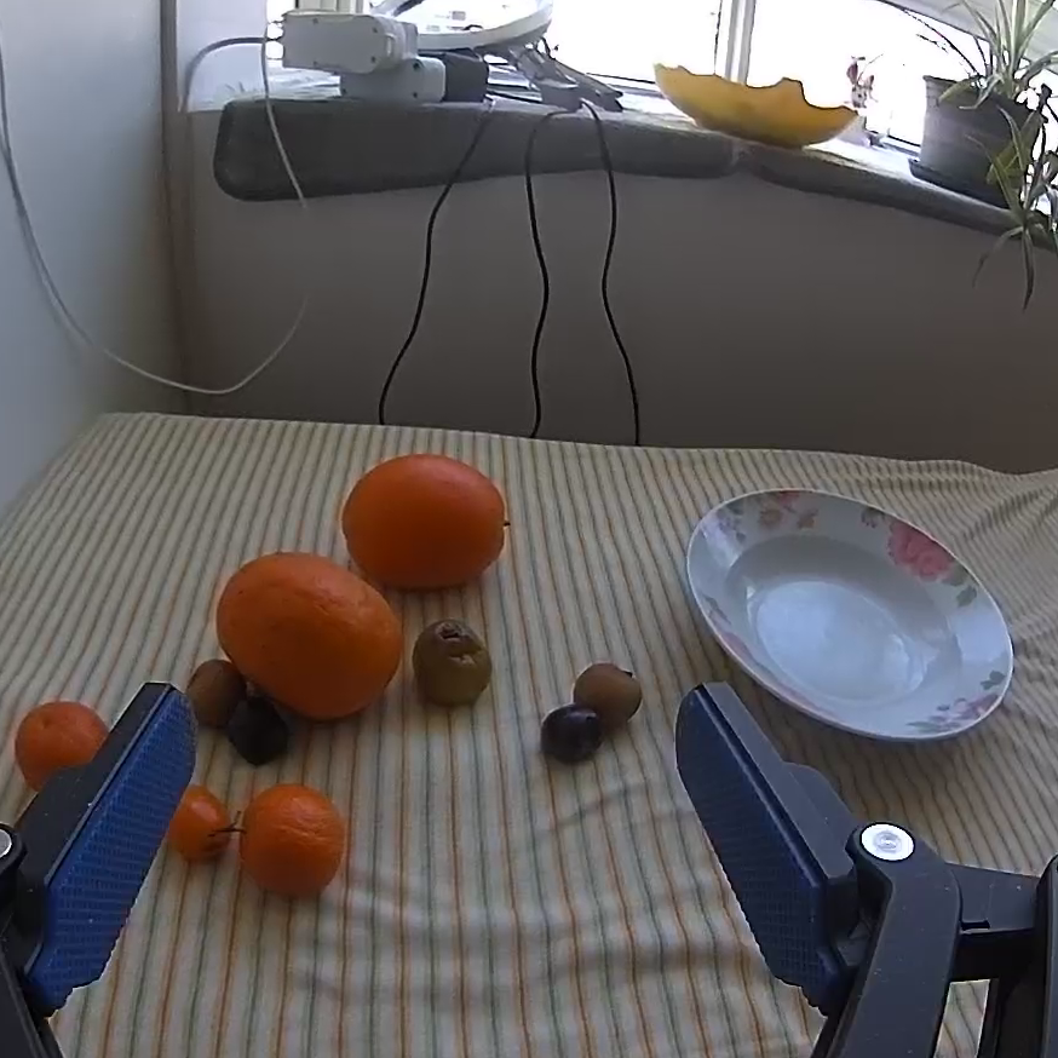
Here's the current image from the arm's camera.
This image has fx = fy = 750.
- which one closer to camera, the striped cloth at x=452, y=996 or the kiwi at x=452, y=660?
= striped cloth
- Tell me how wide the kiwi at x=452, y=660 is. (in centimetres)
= 3.3
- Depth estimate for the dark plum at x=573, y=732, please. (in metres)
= 0.269
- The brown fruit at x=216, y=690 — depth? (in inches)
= 10.9
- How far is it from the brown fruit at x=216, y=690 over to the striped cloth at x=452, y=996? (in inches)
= 5.8
